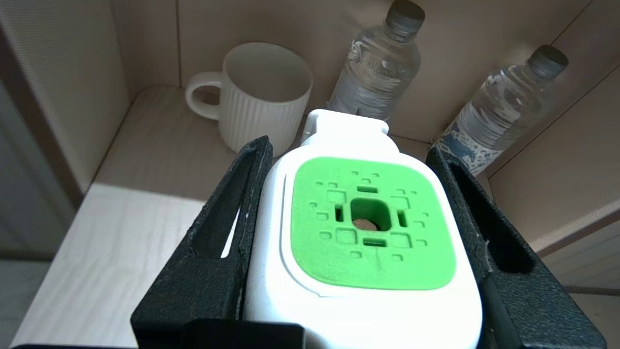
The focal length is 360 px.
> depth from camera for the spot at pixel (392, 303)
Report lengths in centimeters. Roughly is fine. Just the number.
7
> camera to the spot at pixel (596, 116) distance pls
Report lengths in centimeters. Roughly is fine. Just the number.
34
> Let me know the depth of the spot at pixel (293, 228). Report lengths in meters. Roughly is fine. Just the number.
0.08
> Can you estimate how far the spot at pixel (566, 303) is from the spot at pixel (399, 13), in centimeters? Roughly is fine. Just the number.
28
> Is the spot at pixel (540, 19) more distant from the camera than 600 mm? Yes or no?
No.
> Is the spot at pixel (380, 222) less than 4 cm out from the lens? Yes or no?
No.
